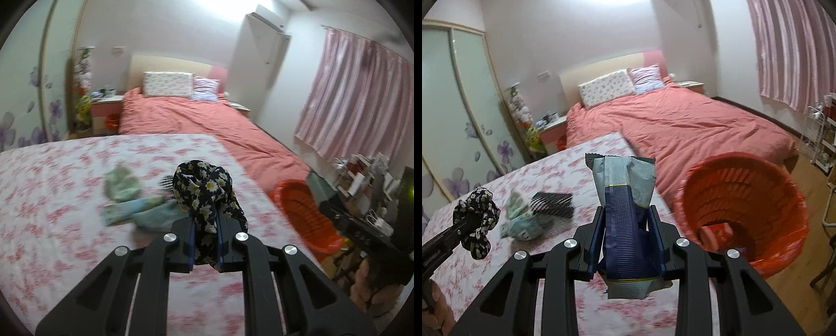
Operator: How far does the camera sit from the surface at x=535, y=187? Tell me briefly.
Robot: Approximately 0.400m.
Operator: Need to know the nearer one: the orange basket at x=743, y=198 or the surface at x=711, y=121. Answer in a sentence.
Robot: The orange basket at x=743, y=198 is nearer the lens.
Operator: Taking 0.5m as the threshold, is the coral bed at x=682, y=127 beyond it from the camera? Answer yes or no.
Robot: yes
Operator: I need to know which of the teal sock at x=523, y=226 and the red packet at x=714, y=231 is farther from the camera. Answer in a sentence.
Robot: The red packet is farther.
Operator: For the surface at x=660, y=243 and the surface at x=557, y=51, which is farther from the camera? Tell me briefly.
Robot: The surface at x=557, y=51.
Operator: Which sits closer to the camera, the surface at x=577, y=151 or the surface at x=550, y=152, in this frame? Tell me briefly.
Robot: the surface at x=577, y=151
